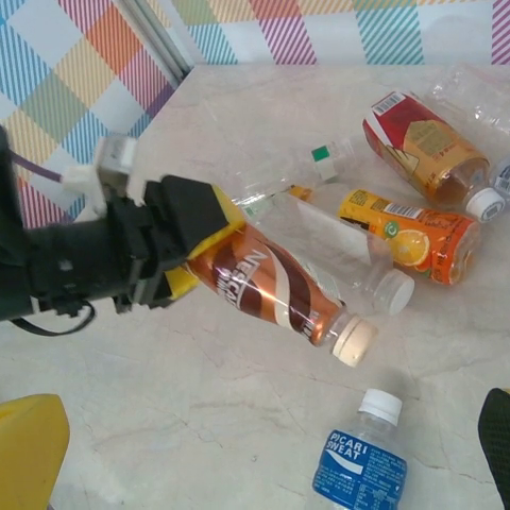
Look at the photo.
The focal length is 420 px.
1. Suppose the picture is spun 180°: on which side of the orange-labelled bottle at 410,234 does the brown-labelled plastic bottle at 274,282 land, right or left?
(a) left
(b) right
(b)
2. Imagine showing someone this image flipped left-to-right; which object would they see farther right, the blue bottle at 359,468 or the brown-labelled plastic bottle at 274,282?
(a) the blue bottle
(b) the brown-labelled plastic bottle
(b)
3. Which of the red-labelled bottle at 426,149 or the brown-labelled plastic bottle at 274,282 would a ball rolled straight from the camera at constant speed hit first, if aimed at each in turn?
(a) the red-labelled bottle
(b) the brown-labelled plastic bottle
(b)
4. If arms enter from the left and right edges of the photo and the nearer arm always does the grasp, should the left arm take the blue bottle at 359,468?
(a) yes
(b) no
(b)
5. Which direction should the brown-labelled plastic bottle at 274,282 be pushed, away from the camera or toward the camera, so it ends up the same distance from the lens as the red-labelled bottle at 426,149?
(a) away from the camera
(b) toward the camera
(a)
